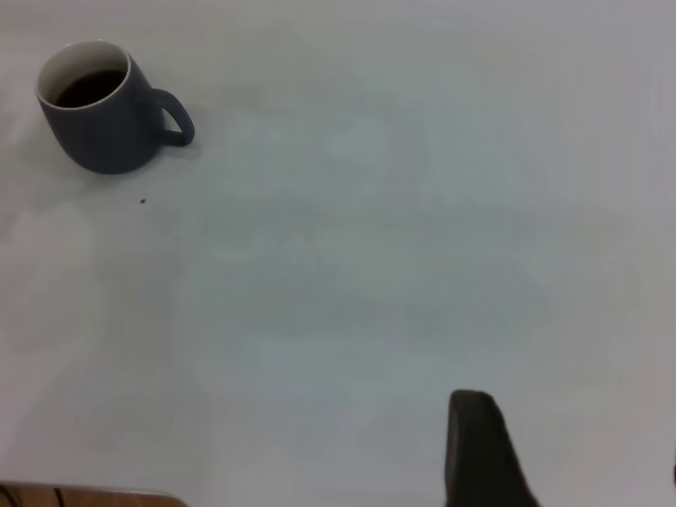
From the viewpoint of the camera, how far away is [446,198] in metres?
0.575

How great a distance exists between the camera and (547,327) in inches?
19.97

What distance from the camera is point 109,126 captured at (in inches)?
21.33

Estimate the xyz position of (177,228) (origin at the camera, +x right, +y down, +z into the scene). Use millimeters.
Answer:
(-136, -27, 567)

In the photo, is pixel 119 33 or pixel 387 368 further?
pixel 119 33

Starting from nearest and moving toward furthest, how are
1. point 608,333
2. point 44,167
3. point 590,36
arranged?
point 608,333 < point 44,167 < point 590,36

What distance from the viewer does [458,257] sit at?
1.781ft

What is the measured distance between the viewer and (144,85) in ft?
1.839

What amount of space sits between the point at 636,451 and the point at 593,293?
12.6cm

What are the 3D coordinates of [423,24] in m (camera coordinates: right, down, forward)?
(0.097, -0.250, 0.690)

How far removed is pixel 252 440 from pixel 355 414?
7.7cm

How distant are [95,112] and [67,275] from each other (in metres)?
0.138

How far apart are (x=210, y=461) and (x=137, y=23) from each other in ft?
1.592

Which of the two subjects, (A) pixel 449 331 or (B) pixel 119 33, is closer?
(A) pixel 449 331

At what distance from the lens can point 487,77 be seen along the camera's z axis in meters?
0.648

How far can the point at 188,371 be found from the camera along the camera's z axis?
1.636 ft

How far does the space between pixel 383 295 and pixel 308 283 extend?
63 millimetres

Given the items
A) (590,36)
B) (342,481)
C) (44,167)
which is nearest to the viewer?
(342,481)

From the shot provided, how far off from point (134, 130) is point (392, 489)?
36.4 cm

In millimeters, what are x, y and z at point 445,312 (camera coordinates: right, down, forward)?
(91, 43, 517)

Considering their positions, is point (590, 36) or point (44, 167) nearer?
point (44, 167)

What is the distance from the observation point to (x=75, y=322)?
52.3 cm

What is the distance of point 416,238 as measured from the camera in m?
0.554
